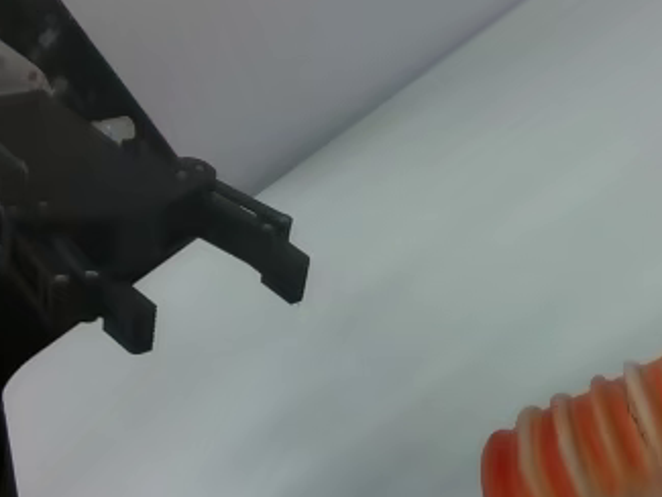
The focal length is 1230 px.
How far from the camera would you say pixel [157, 430] is? A rough figure will do.
=> ~774 mm
How far from the camera would you say pixel [385, 302] is? A rough figure will do.
=> ~737 mm
How far from the camera would you say pixel [369, 379] is? A rough figure will do.
=> ~678 mm
How far from the camera would you say pixel [141, 432] is? A rough figure will do.
=> ~786 mm
How far from the camera would you say pixel [251, 9] is? A rough figure will do.
=> ~957 mm
How far from the camera would you say pixel [66, 363] is? A rough figure will do.
=> ~940 mm
distance from camera to pixel [530, 135]? A rough figure will do.
=> ~800 mm
